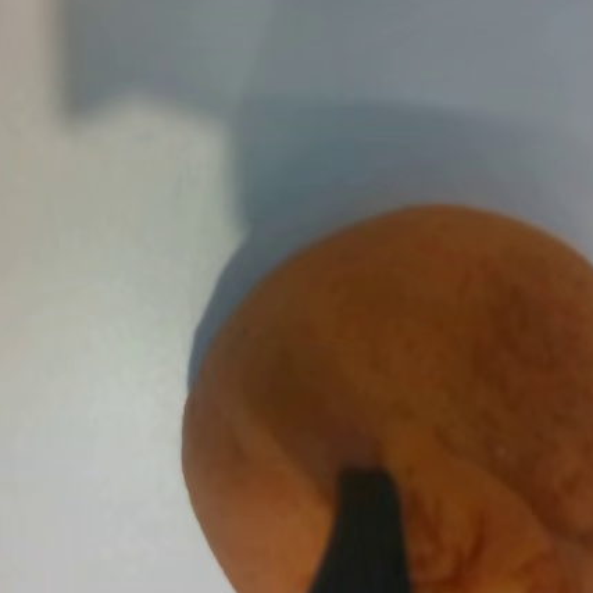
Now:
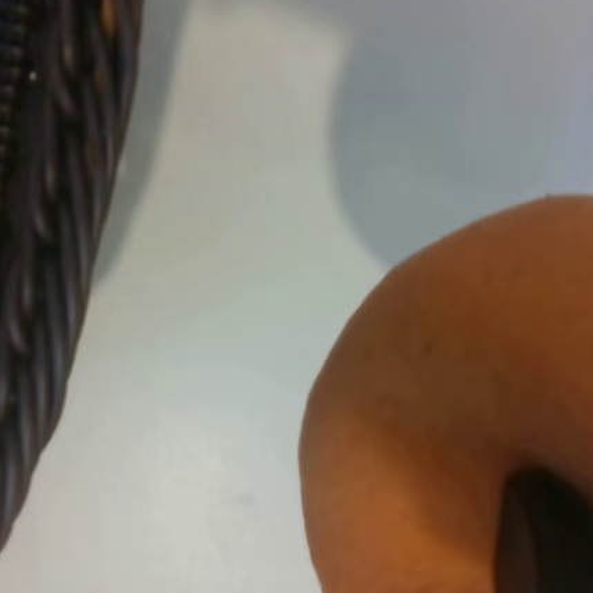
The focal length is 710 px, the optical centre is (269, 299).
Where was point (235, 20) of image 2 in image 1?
out of view
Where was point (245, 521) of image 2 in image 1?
out of view
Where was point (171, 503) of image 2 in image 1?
out of view
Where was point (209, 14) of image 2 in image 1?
out of view
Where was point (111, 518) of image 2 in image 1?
out of view
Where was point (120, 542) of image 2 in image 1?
out of view
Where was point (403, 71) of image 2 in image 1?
out of view
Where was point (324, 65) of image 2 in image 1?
out of view
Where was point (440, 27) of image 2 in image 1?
out of view
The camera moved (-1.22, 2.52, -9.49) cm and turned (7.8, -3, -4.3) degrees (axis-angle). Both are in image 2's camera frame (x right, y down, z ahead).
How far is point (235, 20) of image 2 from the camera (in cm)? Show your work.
Same point in image 1: out of view, so can't triangulate
Depth by eye: about 19.1 cm
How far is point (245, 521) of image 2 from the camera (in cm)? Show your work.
Same point in image 1: out of view, so can't triangulate
Depth by eye: about 23.6 cm
